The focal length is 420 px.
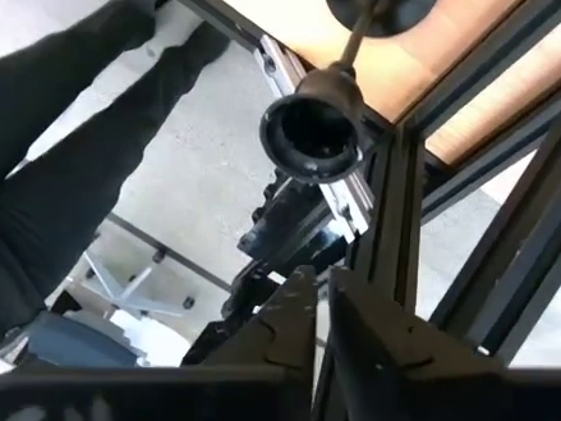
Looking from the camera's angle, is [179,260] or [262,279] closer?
[262,279]

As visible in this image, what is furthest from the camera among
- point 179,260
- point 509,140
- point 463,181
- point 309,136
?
point 179,260

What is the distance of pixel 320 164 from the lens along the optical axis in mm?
146

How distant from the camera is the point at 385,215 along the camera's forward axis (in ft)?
0.853

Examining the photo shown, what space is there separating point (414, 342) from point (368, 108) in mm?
278

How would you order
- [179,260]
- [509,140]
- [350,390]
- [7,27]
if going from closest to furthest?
[350,390]
[509,140]
[7,27]
[179,260]

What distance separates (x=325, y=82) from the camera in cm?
13.7

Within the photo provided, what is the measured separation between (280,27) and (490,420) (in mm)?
302

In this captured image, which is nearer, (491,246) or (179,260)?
(491,246)

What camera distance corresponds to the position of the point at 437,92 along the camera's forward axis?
28.7cm

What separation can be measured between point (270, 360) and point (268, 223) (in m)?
0.362

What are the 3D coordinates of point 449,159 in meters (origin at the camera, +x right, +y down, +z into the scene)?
(0.138, -0.042, 0.337)

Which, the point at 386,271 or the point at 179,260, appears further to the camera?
the point at 179,260

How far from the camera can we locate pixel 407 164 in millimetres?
286

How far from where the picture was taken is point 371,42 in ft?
0.937

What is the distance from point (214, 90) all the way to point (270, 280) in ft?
3.158

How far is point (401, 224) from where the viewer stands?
0.825 feet

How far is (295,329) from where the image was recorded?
2.77 inches

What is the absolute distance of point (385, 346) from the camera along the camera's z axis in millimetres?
63

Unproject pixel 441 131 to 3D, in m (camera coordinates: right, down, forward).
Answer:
(0.124, -0.061, 0.319)

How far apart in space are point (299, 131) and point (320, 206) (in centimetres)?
24.5

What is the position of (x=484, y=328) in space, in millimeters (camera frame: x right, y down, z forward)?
(68, 39, 138)

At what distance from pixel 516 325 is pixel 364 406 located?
90 mm
